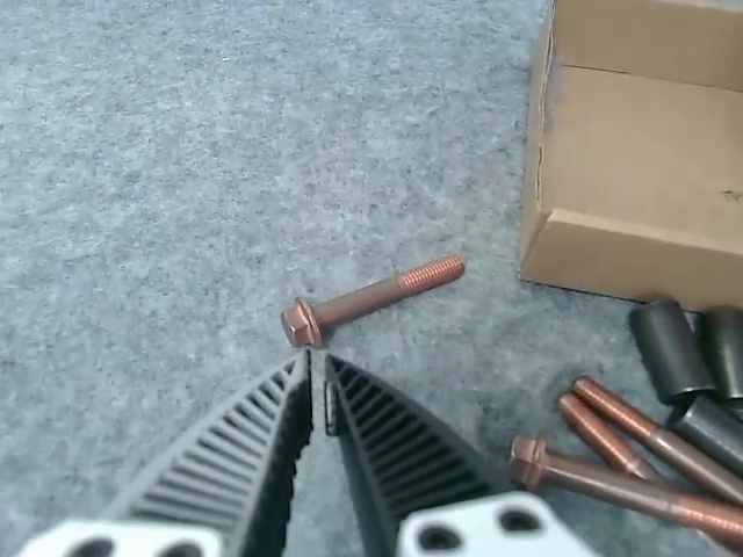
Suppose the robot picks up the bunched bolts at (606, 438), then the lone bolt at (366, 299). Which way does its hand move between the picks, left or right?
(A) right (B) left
B
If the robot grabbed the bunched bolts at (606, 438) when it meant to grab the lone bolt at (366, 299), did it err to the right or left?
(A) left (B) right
B
